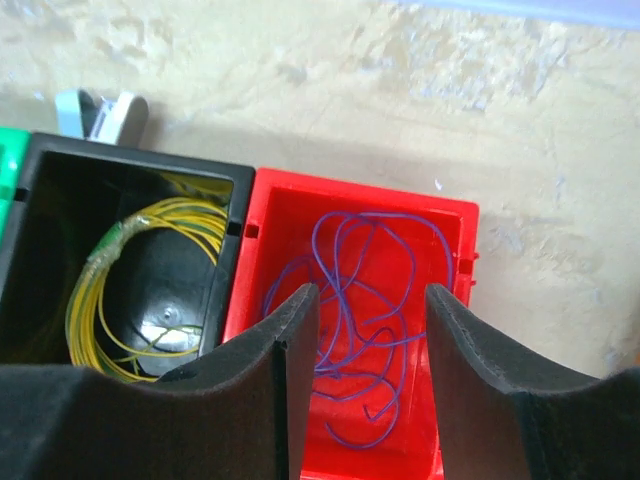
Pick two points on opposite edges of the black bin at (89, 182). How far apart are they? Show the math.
Real span ≈ 11.8 cm
Edge pixels: (0, 247), (231, 284)
Apparent span = √((231 - 0)² + (284 - 247)²) = 234 px
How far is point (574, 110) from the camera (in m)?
0.326
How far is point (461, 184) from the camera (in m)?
0.314
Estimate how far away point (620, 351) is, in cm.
30.1
